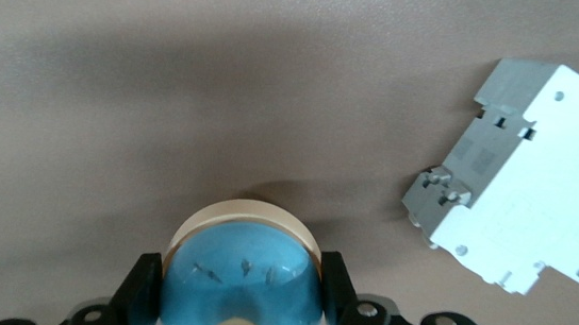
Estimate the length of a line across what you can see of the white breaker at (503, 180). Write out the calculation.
Real span ≈ 8.6 cm
Edge pixels: (503, 60), (503, 287)
Apparent span = 287 - 60 = 227 px
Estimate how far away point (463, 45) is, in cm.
16.3
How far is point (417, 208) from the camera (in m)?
0.16
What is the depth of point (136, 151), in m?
0.17
